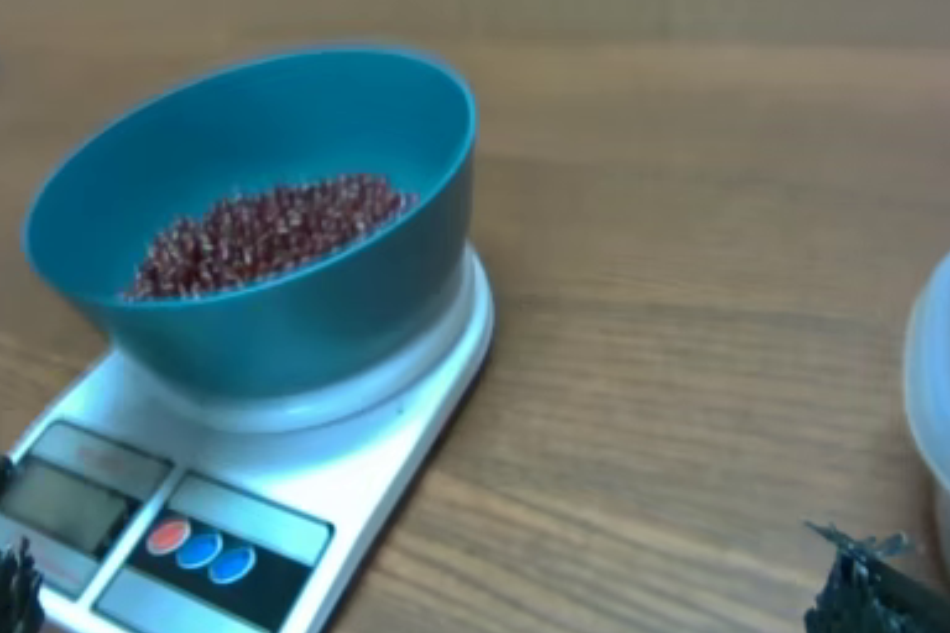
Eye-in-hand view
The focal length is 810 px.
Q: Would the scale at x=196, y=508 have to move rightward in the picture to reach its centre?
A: yes
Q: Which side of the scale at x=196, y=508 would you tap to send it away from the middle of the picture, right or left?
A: right
